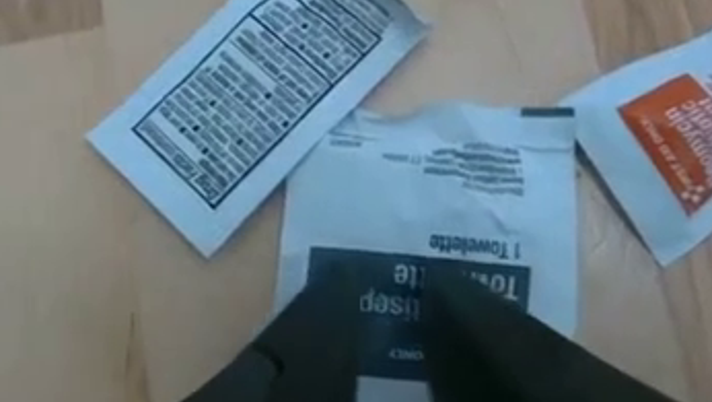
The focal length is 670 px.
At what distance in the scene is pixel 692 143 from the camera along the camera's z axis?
0.303 ft

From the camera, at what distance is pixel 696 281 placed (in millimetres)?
91

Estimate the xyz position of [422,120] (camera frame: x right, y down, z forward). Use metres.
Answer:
(0.009, -0.012, 0.096)

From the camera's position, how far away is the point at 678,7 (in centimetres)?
9.9

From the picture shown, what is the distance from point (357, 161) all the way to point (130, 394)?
0.144ft

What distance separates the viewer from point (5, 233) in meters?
0.090

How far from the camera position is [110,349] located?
0.088m

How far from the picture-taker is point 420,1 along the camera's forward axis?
3.87 inches

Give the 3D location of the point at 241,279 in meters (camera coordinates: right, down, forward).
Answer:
(-0.016, 0.010, 0.090)

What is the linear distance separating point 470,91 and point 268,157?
0.031 meters

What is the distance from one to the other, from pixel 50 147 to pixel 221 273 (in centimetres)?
3.1

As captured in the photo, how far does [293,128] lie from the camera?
9.5cm

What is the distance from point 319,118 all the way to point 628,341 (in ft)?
0.169

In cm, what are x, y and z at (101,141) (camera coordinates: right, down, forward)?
(-3.6, -0.9, 9.4)

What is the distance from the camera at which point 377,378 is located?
0.304 feet

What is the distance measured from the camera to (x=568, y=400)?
0.064m

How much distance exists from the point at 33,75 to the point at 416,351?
6.8 cm
